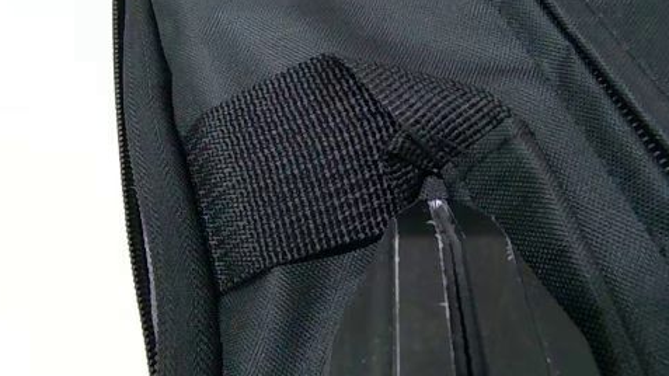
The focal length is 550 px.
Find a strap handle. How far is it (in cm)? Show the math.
Location: (319, 167)
Edges: (197, 200), (494, 98)
Span in pixels = √((494 - 197)² + (200 - 98)²) = 314 px
Actual span ≈ 6.6 cm
Distance = focal length × actual span / span in pixels = 550 × 6.6 / 314 = 11.6 cm
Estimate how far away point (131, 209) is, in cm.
12.6
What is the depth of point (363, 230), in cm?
10.3
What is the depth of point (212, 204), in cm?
11.6
